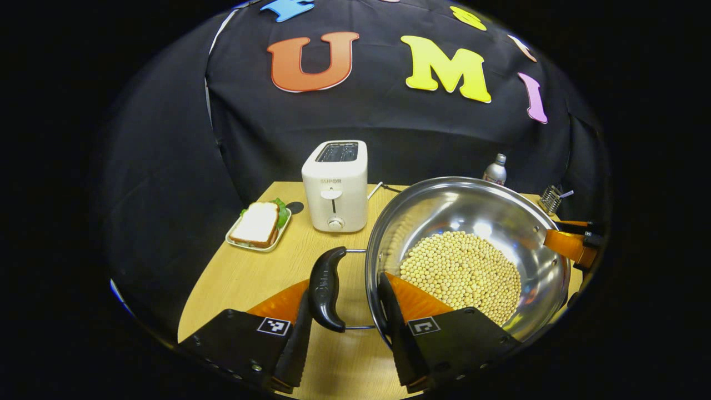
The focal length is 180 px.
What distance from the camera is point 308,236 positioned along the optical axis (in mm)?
347

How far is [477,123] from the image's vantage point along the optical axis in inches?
18.63

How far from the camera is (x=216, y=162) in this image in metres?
0.466

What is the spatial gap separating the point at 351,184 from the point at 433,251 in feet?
0.567

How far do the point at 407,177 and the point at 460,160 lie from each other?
0.228 m

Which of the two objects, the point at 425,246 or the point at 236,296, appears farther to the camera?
the point at 236,296

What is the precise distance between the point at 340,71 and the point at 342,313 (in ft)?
2.221

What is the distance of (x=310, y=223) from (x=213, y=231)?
1.389 feet

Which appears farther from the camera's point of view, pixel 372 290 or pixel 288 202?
pixel 288 202

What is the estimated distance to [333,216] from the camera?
1.073ft

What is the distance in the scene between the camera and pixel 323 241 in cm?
33.8

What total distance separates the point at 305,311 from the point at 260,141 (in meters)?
0.606

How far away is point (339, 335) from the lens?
0.598 feet

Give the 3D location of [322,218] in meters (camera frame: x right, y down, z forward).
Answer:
(-0.062, 0.031, 0.334)

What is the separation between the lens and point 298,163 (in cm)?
57.2

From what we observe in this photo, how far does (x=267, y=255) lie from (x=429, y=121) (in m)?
0.627

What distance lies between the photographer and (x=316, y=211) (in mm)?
326

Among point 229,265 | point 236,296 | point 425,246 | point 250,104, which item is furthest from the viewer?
point 250,104

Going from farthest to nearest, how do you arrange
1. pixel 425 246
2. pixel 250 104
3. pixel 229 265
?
pixel 250 104 → pixel 229 265 → pixel 425 246

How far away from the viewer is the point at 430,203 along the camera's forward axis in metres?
0.199

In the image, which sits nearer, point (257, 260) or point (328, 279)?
point (328, 279)

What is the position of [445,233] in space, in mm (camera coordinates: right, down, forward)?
(116, 43, 204)

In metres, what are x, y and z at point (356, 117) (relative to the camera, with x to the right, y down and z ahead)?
(0.007, -0.311, 0.501)
